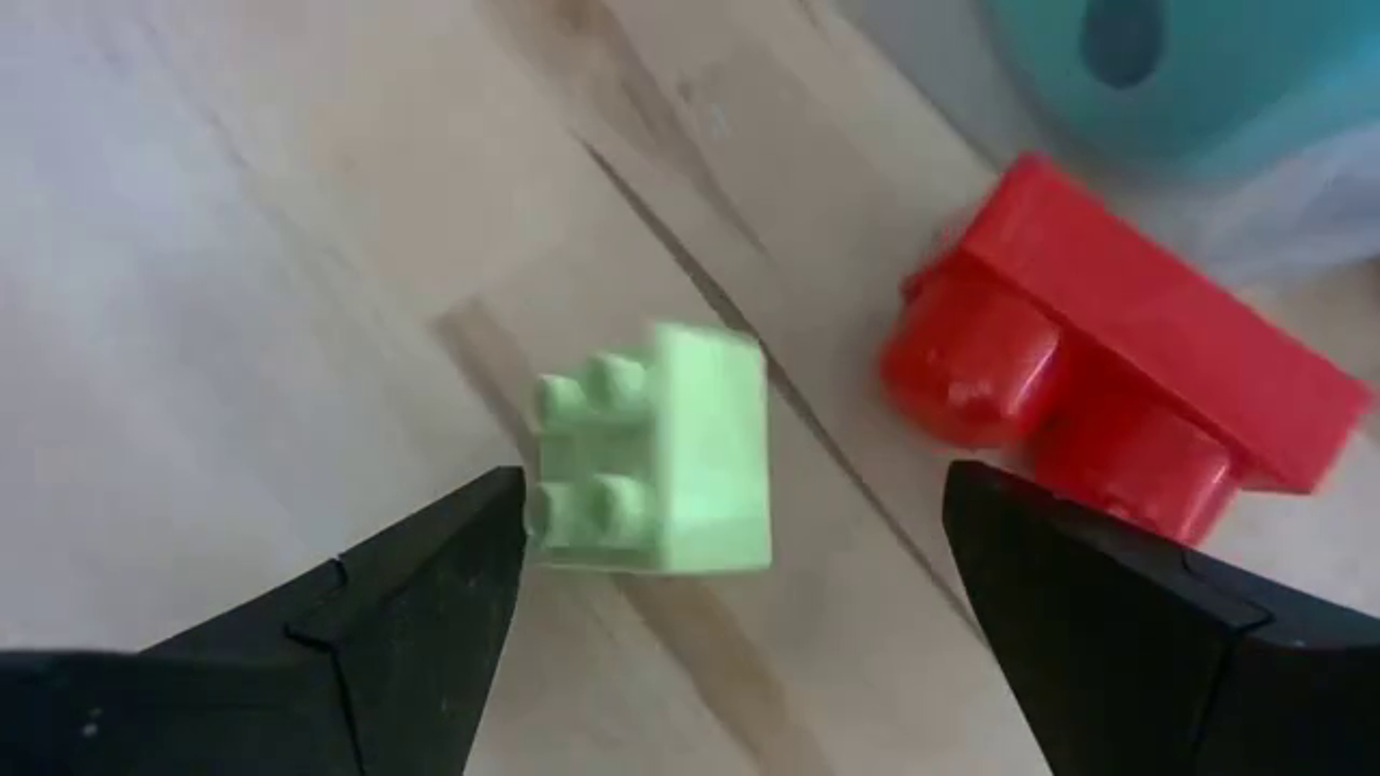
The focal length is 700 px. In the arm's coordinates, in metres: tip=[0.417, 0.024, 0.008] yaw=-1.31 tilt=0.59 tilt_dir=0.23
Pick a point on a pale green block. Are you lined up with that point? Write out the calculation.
Pale green block: at (650, 503)
Where the gripper would land: (756, 503)
Offset right in the picture: about -0.016 m
Offset up in the picture: about -0.001 m
Picture right, in the arm's axes = (cos(yaw), sin(yaw)) = (cos(-1.31), sin(-1.31)) = (0.258, -0.966)
Picture up, in the arm's axes = (-sin(yaw), cos(yaw)) = (0.966, 0.258)
Move = offset right * picture right + offset up * picture up = -0.016 * (0.258, -0.966) + (-0.001) * (0.966, 0.258) = (-0.005, 0.015) m
Target = tip + move = (0.417, 0.024) + (-0.005, 0.015) = (0.412, 0.039) m
Distance to move = sqrt((-0.005)^2 + 0.015^2) = 0.016 m
Lined up (within 0.02 m)? 0.016 < 0.02, so yes
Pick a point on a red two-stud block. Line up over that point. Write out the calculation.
Red two-stud block: at (1074, 352)
Where the gripper would land: (756, 503)
Offset right in the picture: about 0.049 m
Offset up in the picture: about 0.023 m
Picture right, in the arm's axes = (cos(yaw), sin(yaw)) = (cos(-1.31), sin(-1.31)) = (0.258, -0.966)
Picture up, in the arm's axes = (-sin(yaw), cos(yaw)) = (0.966, 0.258)
Move = offset right * picture right + offset up * picture up = 0.049 * (0.258, -0.966) + 0.023 * (0.966, 0.258) = (0.035, -0.041) m
Target = tip + move = (0.417, 0.024) + (0.035, -0.041) = (0.452, -0.017) m
Distance to move = sqrt(0.035^2 + (-0.041)^2) = 0.054 m
Lined up to begin with (within 0.02 m)? 0.054 >= 0.02, so no
